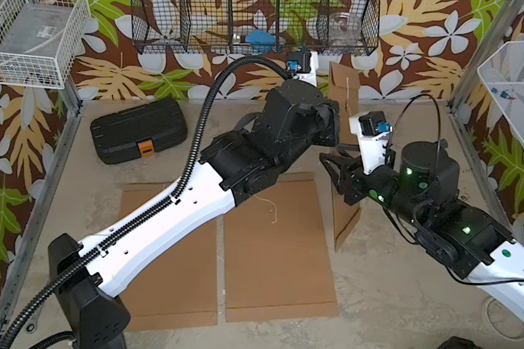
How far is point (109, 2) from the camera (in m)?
1.003
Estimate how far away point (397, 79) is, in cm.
121.2
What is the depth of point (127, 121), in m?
1.103
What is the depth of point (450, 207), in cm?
54.4
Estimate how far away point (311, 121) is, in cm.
50.6
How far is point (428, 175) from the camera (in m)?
0.506
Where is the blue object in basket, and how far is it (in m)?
(261, 42), 0.953 m
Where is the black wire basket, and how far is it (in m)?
(240, 11), 0.989 m
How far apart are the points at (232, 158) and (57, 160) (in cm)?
84.6
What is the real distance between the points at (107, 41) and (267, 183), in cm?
78.4
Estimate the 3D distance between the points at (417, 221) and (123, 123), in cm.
80.4
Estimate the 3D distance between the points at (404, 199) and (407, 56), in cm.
70.0
